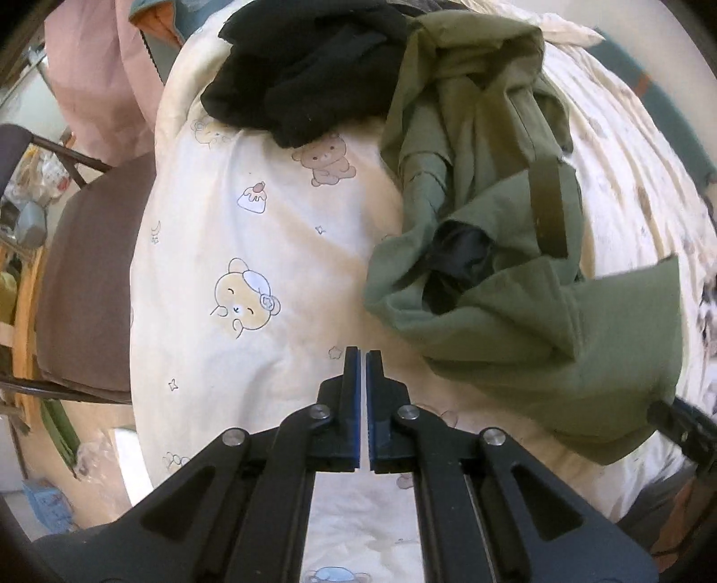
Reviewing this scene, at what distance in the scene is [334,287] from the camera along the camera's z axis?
0.703 ft

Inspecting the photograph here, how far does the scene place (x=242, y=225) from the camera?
0.695 ft

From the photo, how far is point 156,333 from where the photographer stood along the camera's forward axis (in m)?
0.18

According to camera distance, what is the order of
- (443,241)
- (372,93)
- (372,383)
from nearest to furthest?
(372,383), (443,241), (372,93)

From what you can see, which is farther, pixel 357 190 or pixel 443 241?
pixel 357 190

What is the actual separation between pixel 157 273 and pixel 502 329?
264mm

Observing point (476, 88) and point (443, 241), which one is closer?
point (443, 241)

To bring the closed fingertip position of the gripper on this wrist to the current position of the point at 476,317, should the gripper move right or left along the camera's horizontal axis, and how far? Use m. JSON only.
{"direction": "right", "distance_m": 0.065}

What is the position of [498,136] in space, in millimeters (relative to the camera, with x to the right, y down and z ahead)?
(132, -145, 211)

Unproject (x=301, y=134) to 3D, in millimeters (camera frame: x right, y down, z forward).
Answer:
(-58, -152, 237)

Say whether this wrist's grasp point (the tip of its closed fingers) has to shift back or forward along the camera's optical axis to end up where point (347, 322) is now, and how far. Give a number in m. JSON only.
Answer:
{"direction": "forward", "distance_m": 0.078}

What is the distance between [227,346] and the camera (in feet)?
0.61

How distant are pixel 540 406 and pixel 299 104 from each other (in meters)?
0.32

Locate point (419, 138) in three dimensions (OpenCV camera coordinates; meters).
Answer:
(0.055, -0.139, 0.226)

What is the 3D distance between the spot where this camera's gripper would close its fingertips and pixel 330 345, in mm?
76

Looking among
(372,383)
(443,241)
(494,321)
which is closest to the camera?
(372,383)

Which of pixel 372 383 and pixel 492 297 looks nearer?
pixel 372 383

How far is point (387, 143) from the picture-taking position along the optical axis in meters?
0.24

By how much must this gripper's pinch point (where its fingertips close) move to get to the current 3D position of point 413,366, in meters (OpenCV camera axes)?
(0.040, 0.023, 0.066)

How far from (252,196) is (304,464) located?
0.22 meters

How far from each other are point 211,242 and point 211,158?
93mm

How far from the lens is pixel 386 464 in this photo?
65 millimetres

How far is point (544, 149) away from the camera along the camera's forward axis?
0.20 metres

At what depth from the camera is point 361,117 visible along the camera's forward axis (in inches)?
9.79

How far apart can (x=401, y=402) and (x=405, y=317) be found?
7.9 cm

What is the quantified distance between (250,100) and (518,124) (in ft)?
0.88

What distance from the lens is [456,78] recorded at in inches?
8.83
